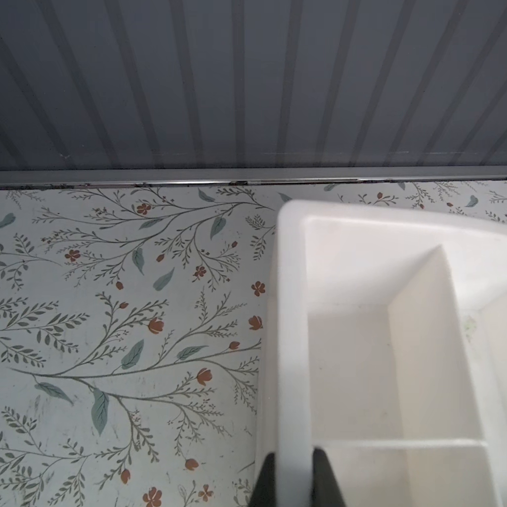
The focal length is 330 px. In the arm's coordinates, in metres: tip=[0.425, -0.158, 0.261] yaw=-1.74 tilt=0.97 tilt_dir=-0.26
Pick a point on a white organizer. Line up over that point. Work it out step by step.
White organizer: at (455, 363)
Spot straight below the gripper: (292, 463)
Gap right in the picture ≈ 0.073 m
Gap up in the picture ≈ 0.035 m
Picture right, in the arm's axes = (cos(yaw), sin(yaw)) = (cos(-1.74), sin(-1.74)) = (-0.168, -0.986)
Picture up, in the arm's axes = (-sin(yaw), cos(yaw)) = (0.986, -0.168)
Move = gap right × picture right + gap up × picture up = 0.073 × (-0.168, -0.986) + 0.035 × (0.986, -0.168) = (0.022, -0.078) m
Target = tip + move = (0.425, -0.158) + (0.022, -0.078) = (0.447, -0.236) m
Length of the move = √(0.022² + (-0.078)²) = 0.081 m
Already lined up (within 0.02 m)? 0.081 ≥ 0.02, so no
